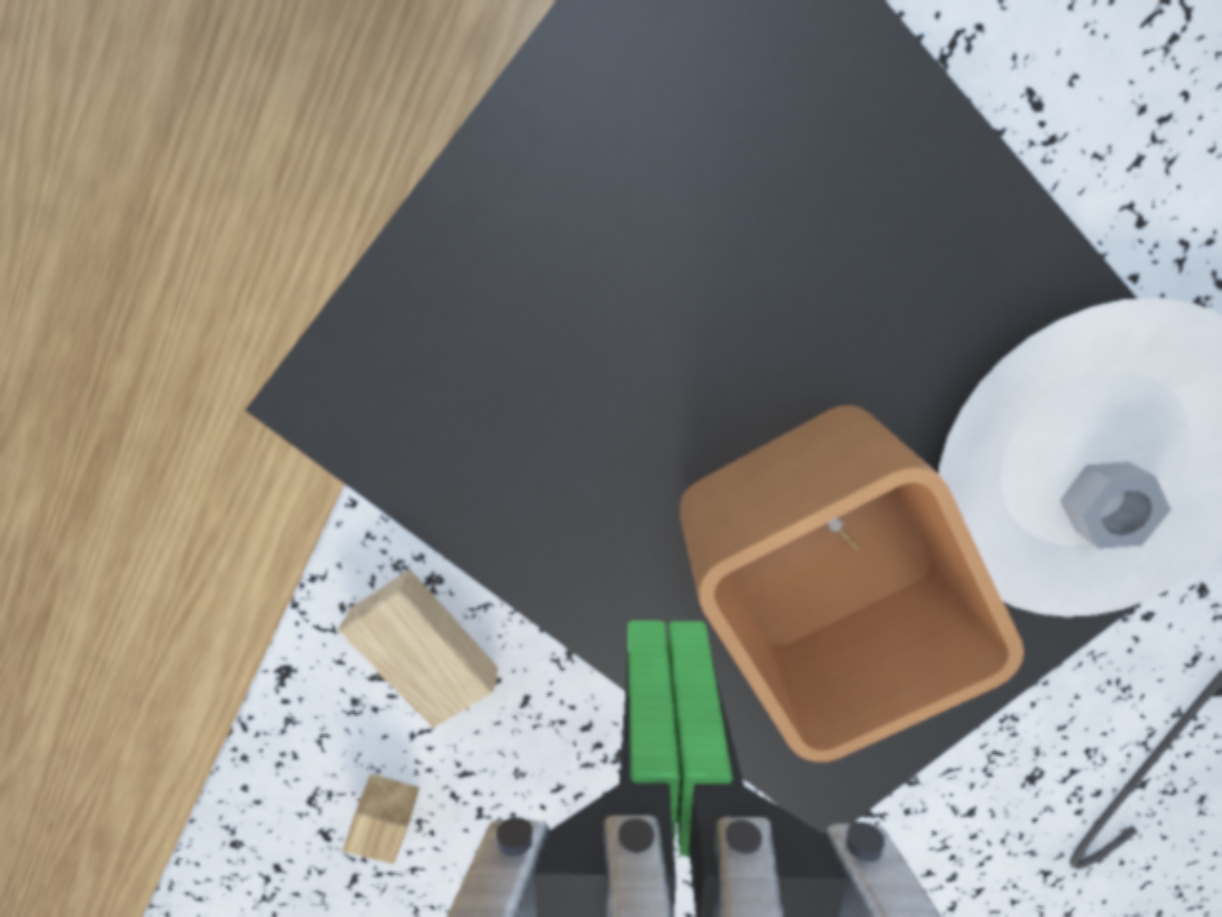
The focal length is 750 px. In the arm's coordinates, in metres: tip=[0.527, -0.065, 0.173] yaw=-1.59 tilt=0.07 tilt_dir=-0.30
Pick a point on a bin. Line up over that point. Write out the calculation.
Bin: at (837, 600)
Spot straight below the gripper: (625, 356)
Offset right in the picture: about 0.120 m
Offset up in the picture: about -0.136 m
Picture right, in the arm's axes = (cos(yaw), sin(yaw)) = (cos(-1.59), sin(-1.59)) = (-0.019, -1.000)
Picture up, in the arm's axes = (-sin(yaw), cos(yaw)) = (1.000, -0.019)
Move = offset right * picture right + offset up * picture up = 0.120 * (-0.019, -1.000) + (-0.136) * (1.000, -0.019) = (-0.138, -0.117) m
Goal = tip + move = (0.527, -0.065) + (-0.138, -0.117) = (0.389, -0.182) m
Distance to move = sqrt((-0.138)^2 + (-0.117)^2) = 0.181 m
Lined up before moving (within 0.02 m)? 0.181 >= 0.02, so no
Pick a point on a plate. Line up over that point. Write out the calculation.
Plate: at (1083, 417)
Spot straight below the gripper: (625, 356)
Offset right in the picture: about 0.232 m
Offset up in the picture: about -0.029 m
Picture right, in the arm's axes = (cos(yaw), sin(yaw)) = (cos(-1.59), sin(-1.59)) = (-0.019, -1.000)
Picture up, in the arm's axes = (-sin(yaw), cos(yaw)) = (1.000, -0.019)
Move = offset right * picture right + offset up * picture up = 0.232 * (-0.019, -1.000) + (-0.029) * (1.000, -0.019) = (-0.033, -0.231) m
Goal = tip + move = (0.527, -0.065) + (-0.033, -0.231) = (0.494, -0.296) m
Distance to move = sqrt((-0.033)^2 + (-0.231)^2) = 0.233 m
Lined up before moving (within 0.02 m)? 0.233 >= 0.02, so no
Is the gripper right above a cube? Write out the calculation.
Cube: at (380, 818)
Spot straight below the gripper: (625, 356)
Offset right in the picture: about -0.139 m
Offset up in the picture: about -0.266 m
Picture right, in the arm's axes = (cos(yaw), sin(yaw)) = (cos(-1.59), sin(-1.59)) = (-0.019, -1.000)
Picture up, in the arm's axes = (-sin(yaw), cos(yaw)) = (1.000, -0.019)
Move = offset right * picture right + offset up * picture up = -0.139 * (-0.019, -1.000) + (-0.266) * (1.000, -0.019) = (-0.263, 0.144) m
Goal = tip + move = (0.527, -0.065) + (-0.263, 0.144) = (0.264, 0.079) m
Distance to move = sqrt((-0.263)^2 + 0.144^2) = 0.300 m
Lined up (within 0.02 m)? 0.300 >= 0.02, so no
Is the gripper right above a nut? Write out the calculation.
Nut: at (1127, 516)
Spot straight below the gripper: (625, 356)
Offset right in the picture: about 0.262 m
Offset up in the picture: about -0.080 m
Picture right, in the arm's axes = (cos(yaw), sin(yaw)) = (cos(-1.59), sin(-1.59)) = (-0.019, -1.000)
Picture up, in the arm's axes = (-sin(yaw), cos(yaw)) = (1.000, -0.019)
Move = offset right * picture right + offset up * picture up = 0.262 * (-0.019, -1.000) + (-0.080) * (1.000, -0.019) = (-0.085, -0.260) m
Goal = tip + move = (0.527, -0.065) + (-0.085, -0.260) = (0.442, -0.325) m
Distance to move = sqrt((-0.085)^2 + (-0.260)^2) = 0.274 m
Lined up (within 0.02 m)? 0.274 >= 0.02, so no
